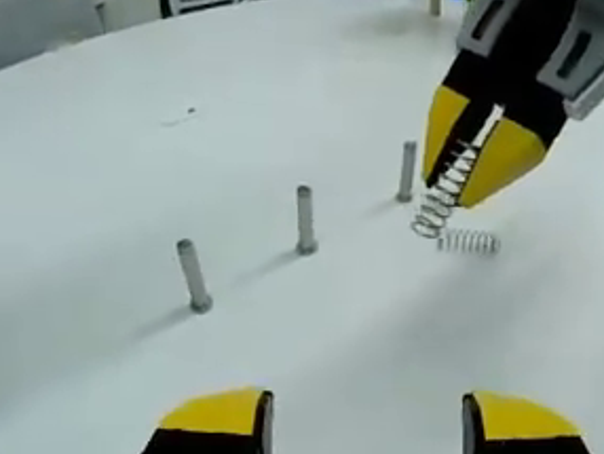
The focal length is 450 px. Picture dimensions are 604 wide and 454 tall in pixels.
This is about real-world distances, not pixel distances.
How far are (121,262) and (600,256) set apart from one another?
40.9 centimetres

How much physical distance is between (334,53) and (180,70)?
0.892 feet

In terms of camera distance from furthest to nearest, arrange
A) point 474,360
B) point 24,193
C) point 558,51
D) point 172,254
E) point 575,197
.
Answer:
point 24,193, point 575,197, point 172,254, point 474,360, point 558,51

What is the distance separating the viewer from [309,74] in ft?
2.173

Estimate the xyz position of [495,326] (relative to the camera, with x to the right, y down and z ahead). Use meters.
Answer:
(0.132, 0.072, 0.286)

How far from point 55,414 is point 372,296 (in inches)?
9.31

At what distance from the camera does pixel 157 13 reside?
8.621 feet

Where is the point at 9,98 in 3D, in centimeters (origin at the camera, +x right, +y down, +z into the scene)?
(-55.2, -21.8, 67.5)

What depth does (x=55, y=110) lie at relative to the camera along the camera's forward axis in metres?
0.604

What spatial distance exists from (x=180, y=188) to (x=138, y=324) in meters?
0.165

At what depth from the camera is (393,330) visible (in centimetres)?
29.1

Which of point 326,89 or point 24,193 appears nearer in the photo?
point 24,193

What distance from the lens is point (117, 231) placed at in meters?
0.382

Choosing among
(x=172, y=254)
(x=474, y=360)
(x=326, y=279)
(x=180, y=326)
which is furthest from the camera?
(x=172, y=254)

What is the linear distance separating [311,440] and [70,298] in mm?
214

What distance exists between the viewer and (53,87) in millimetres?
694

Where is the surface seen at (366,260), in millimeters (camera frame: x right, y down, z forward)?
(49, 26, 344)

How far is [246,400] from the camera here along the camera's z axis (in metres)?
0.104

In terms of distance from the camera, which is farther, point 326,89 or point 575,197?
point 326,89

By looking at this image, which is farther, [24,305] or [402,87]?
[402,87]

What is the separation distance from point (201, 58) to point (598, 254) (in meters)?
0.692

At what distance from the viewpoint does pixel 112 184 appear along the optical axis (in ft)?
1.445

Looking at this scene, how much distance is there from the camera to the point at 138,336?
0.959 ft
